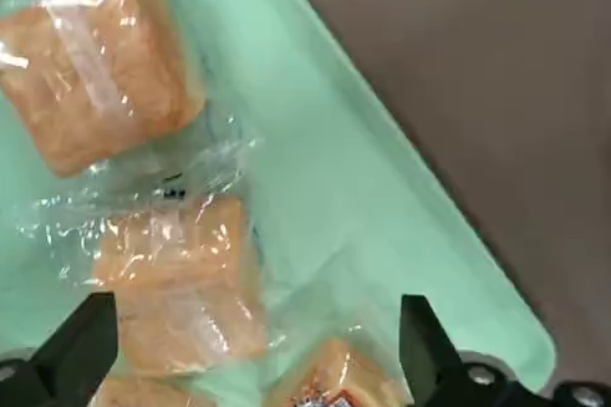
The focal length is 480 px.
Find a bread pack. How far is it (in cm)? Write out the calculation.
Pixel: (90, 66)
Edges: (15, 107), (176, 32)
Size in pixels = √((176 - 15)² + (107 - 32)²) = 178 px
Physical size ≈ 7.5 cm
Distance = focal length · physical size / size in pixels = 480 · 7.5 / 178 = 20.2 cm
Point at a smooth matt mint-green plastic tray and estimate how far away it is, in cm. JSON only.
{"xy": [339, 178], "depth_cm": 26.8}
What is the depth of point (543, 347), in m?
0.30
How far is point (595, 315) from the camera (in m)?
0.30
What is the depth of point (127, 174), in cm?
26.3
